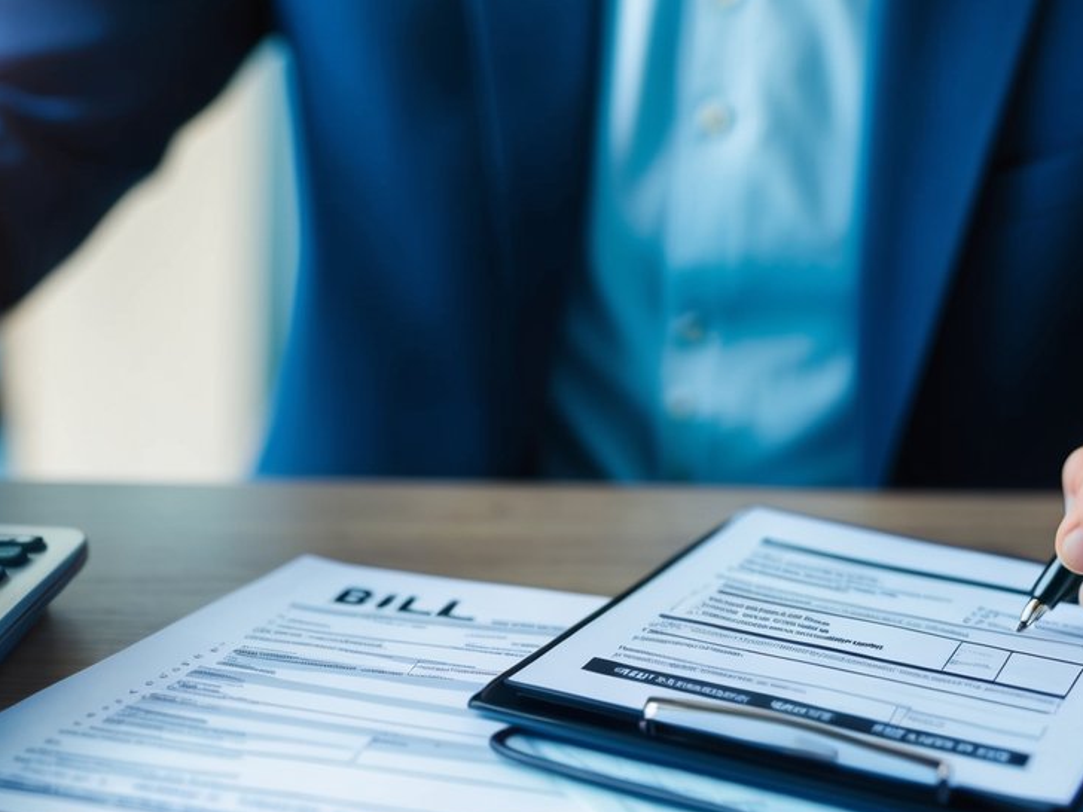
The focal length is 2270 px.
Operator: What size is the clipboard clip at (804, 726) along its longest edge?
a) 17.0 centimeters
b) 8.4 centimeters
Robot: b) 8.4 centimeters
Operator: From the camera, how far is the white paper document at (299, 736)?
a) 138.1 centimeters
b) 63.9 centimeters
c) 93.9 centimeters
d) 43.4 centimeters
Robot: b) 63.9 centimeters
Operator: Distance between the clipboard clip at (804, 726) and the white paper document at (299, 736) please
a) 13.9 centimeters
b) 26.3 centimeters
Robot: a) 13.9 centimeters
